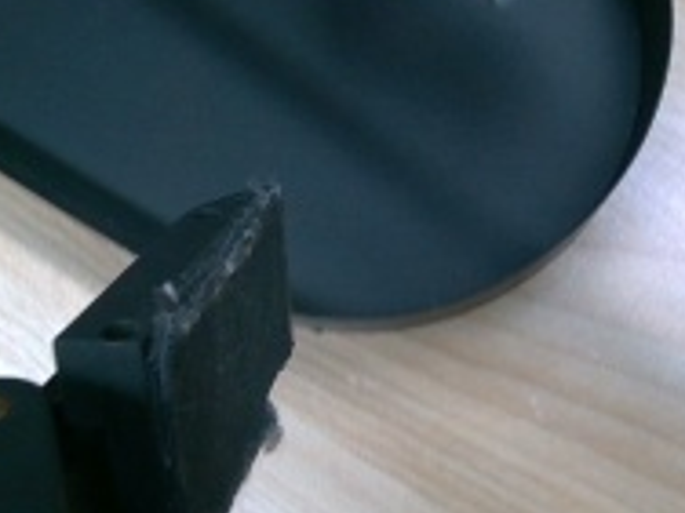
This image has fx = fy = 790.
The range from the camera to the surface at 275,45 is 22 centimetres.
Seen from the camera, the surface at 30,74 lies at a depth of 23 centimetres.
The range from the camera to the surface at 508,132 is 20 centimetres.
